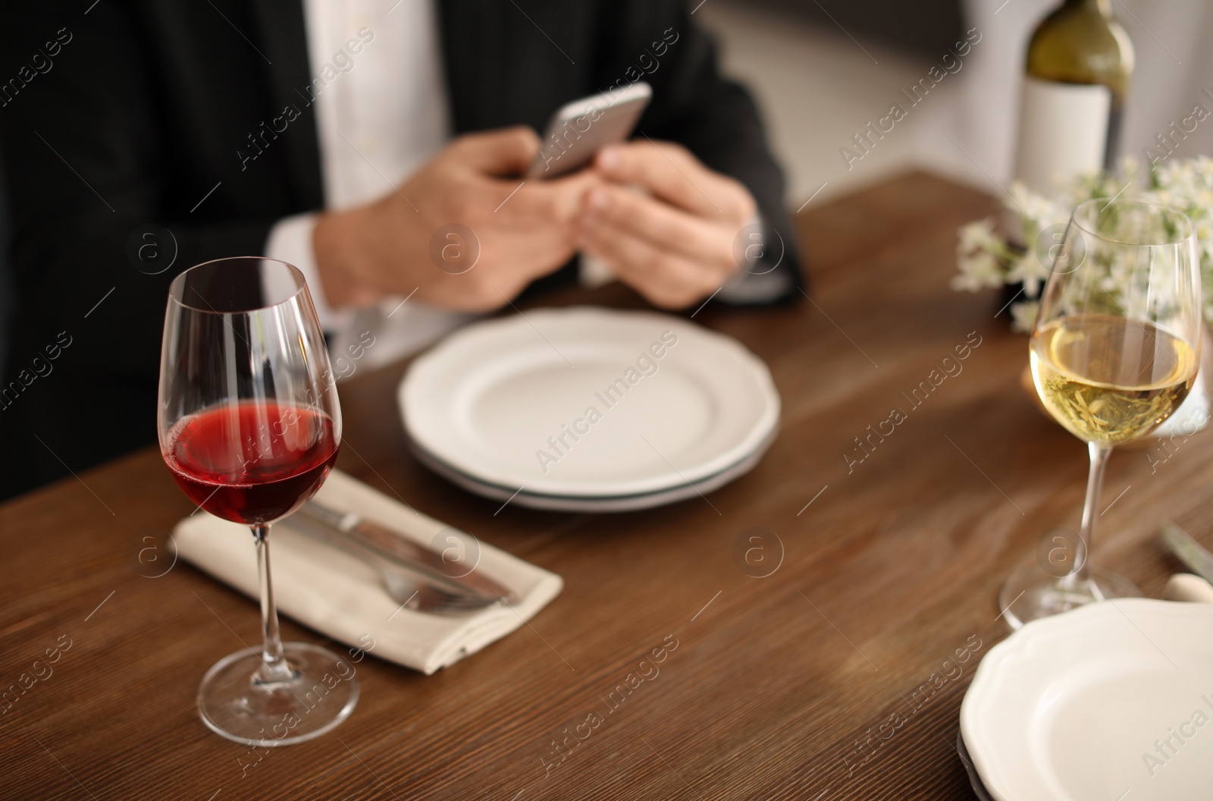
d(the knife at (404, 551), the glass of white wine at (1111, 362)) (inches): 14.9
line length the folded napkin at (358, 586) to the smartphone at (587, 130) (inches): 13.9
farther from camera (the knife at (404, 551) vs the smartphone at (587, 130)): smartphone
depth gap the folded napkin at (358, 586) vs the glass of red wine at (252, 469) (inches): 4.5
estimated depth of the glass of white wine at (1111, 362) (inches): 29.7
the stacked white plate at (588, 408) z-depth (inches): 38.6
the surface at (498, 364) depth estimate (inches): 40.5
